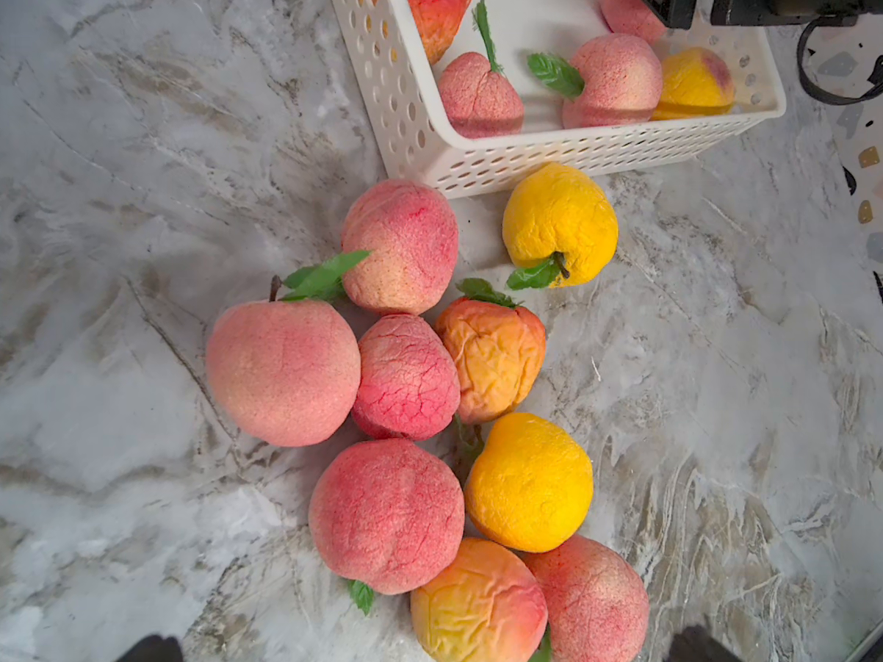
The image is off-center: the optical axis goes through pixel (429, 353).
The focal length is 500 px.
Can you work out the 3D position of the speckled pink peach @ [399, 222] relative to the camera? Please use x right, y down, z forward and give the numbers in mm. (-12, -70, 240)
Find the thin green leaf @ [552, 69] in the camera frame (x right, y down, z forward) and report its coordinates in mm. (95, -213, 368)
